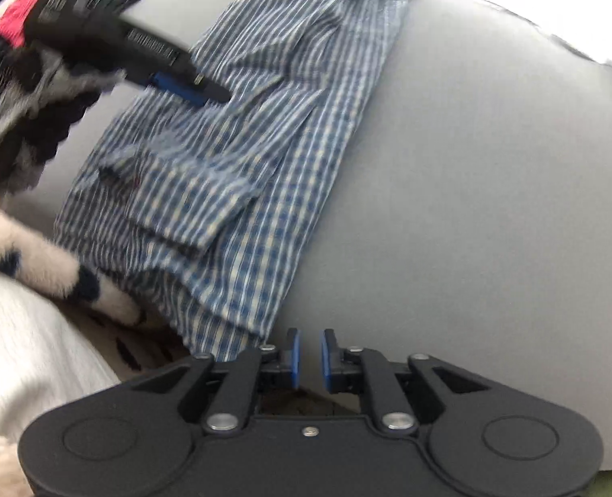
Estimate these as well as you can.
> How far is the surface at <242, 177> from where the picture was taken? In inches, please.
Maybe 9.1 in.
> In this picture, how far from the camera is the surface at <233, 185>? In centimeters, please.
It's about 22.5 cm away.
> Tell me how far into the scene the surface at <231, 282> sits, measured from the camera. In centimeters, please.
I'd say 20.7 cm.
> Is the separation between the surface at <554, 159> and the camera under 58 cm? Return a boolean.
true
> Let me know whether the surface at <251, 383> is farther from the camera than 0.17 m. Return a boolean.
false
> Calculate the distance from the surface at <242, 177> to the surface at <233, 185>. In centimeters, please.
Looks like 1.1 cm.
